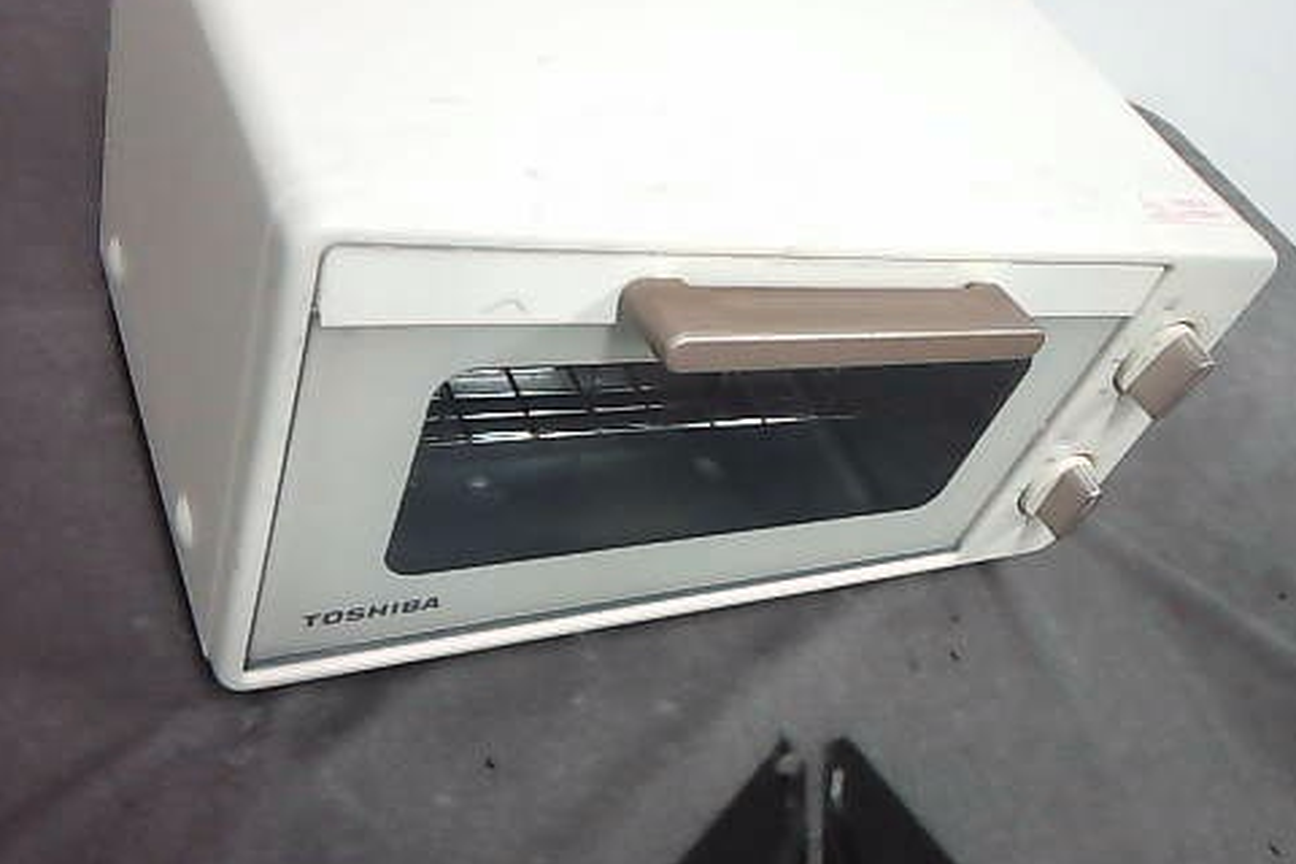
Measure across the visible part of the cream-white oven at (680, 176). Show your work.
Physical span ≈ 39.0 cm
Edges: (108, 277), (1121, 99)
Span in pixels = sqrt((1121 - 108)^2 + (277 - 99)^2) = 1029 px
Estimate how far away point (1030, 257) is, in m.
0.389
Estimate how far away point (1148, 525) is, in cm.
68.2
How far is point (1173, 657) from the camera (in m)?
0.610
